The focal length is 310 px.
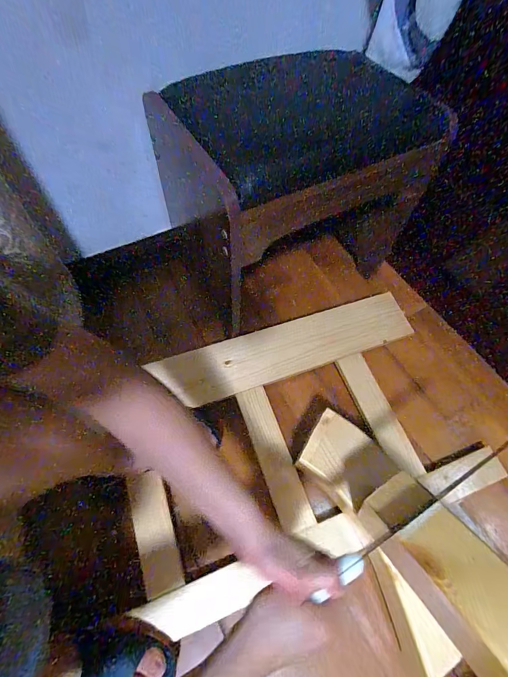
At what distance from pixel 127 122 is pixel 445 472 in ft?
2.27

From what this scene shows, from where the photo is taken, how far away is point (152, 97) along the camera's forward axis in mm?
249

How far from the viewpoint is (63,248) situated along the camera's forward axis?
0.49 meters

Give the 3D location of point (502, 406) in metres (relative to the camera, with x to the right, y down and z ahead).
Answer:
(0.493, 0.137, 0.612)

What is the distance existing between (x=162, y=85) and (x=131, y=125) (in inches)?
3.73

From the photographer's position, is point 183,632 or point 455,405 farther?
point 455,405

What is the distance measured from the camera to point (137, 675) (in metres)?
0.41

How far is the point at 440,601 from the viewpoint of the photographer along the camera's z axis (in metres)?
0.34

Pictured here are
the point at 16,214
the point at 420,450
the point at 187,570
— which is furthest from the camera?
the point at 420,450

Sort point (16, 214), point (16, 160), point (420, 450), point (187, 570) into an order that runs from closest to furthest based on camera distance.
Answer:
point (16, 160), point (16, 214), point (187, 570), point (420, 450)

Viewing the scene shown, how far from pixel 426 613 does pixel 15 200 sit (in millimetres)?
797

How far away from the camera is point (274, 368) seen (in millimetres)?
628

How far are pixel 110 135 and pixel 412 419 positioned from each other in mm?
726

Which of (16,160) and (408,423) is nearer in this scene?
(16,160)

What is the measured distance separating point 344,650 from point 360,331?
53.0 cm

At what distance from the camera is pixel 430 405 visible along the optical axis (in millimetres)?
675

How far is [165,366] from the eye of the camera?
2.000 feet

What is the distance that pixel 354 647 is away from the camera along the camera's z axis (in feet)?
1.50

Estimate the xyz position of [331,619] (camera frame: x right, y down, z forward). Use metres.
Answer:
(0.120, 0.435, 0.479)

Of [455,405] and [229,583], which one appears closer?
[229,583]

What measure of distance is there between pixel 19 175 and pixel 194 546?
0.60m

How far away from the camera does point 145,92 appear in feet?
0.81

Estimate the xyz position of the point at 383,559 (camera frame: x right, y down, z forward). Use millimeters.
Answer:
(190, 325, 454)
